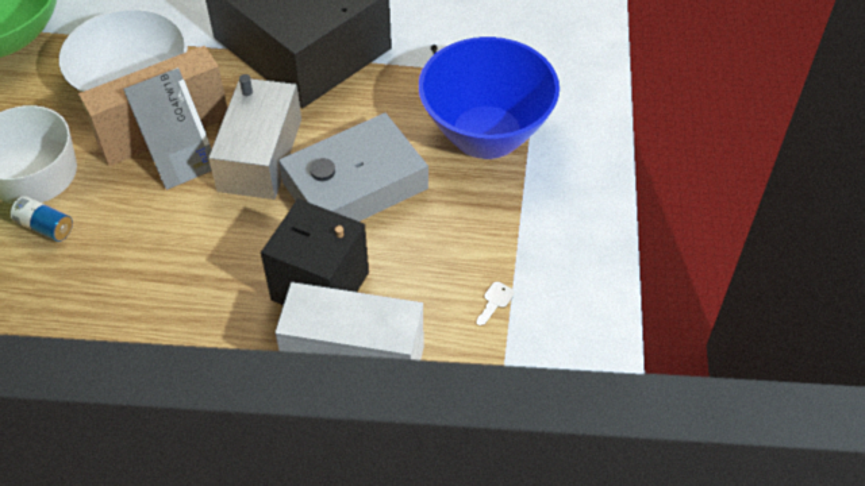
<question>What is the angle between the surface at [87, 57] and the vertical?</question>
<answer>Approx. 42 degrees</answer>
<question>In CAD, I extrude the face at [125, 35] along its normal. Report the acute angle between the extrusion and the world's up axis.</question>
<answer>Approx. 48 degrees</answer>
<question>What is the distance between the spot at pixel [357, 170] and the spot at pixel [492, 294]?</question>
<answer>Approx. 17.3 cm</answer>
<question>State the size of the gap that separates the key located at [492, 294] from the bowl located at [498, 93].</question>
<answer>Approx. 13.0 cm</answer>
